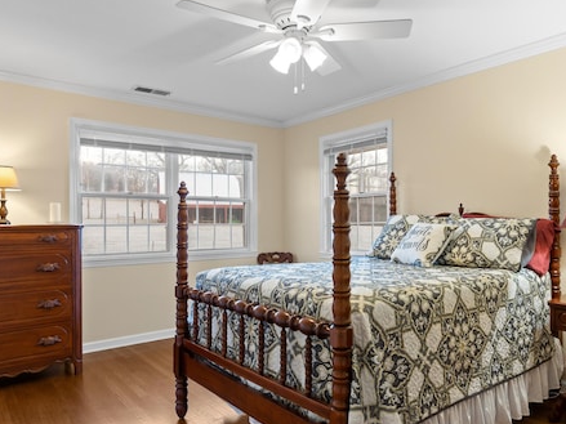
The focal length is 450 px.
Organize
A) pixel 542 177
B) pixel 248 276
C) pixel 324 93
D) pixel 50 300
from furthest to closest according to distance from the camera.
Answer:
1. pixel 324 93
2. pixel 50 300
3. pixel 542 177
4. pixel 248 276

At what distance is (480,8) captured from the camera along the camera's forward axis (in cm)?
257

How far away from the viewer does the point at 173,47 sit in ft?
10.8

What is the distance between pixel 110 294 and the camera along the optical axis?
4.37 metres

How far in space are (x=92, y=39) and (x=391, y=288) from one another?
2.59 m

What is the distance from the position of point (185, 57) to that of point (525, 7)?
2.33m

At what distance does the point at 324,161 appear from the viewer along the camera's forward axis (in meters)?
4.99

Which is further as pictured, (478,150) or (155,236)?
(155,236)

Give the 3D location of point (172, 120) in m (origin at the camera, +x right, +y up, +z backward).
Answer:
(-1.12, 0.93, -4.76)

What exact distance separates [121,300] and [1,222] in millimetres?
1273

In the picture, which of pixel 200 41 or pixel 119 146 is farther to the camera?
pixel 119 146

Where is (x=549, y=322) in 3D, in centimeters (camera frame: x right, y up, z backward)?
(162, -67, -258)

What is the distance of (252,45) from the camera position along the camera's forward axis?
2.93 m

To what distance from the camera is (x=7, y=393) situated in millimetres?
3282

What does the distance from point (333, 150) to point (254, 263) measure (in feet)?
5.21

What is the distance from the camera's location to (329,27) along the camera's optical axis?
7.85 ft

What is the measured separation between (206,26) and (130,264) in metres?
2.51

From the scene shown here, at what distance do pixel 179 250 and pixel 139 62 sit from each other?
1.67m

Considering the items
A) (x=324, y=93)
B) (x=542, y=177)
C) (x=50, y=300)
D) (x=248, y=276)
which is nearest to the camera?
(x=248, y=276)

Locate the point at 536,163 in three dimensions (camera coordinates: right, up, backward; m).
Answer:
(1.81, 0.35, -3.06)

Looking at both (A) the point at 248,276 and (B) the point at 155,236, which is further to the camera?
(B) the point at 155,236

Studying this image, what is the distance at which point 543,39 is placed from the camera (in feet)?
9.73

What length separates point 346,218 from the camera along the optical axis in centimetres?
171
